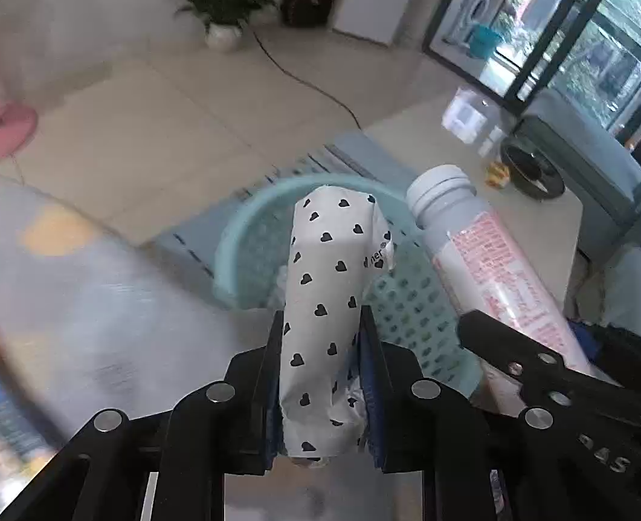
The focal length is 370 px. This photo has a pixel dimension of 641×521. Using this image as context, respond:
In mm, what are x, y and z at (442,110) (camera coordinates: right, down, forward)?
(415, -501, 1139)

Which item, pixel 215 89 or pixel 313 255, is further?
pixel 215 89

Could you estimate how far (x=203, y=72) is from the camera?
60.59 inches

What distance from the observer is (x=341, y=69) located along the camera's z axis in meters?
1.922

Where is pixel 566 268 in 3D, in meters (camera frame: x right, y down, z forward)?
(0.671, 0.034, 0.858)

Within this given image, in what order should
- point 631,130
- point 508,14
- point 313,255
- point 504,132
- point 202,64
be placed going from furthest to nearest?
1. point 508,14
2. point 631,130
3. point 202,64
4. point 504,132
5. point 313,255

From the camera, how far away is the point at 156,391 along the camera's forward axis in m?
0.143

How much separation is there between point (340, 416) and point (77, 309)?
136mm

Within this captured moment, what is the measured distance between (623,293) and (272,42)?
2228mm

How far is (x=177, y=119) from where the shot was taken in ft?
4.303

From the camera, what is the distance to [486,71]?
2.777 meters

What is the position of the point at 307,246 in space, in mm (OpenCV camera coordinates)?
(-4, -4, 108)

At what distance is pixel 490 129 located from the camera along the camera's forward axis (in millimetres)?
1192

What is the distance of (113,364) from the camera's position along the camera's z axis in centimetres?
14.3

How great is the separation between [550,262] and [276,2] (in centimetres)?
212.3

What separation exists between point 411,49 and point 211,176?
7.191 ft

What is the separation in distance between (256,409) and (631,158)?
2513 millimetres

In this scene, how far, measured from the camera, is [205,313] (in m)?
0.170

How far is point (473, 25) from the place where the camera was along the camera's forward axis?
9.801 feet

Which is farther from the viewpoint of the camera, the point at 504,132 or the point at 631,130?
the point at 631,130

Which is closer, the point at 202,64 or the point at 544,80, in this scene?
the point at 202,64

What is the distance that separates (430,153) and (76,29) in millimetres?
1549

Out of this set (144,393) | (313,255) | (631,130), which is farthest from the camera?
(631,130)
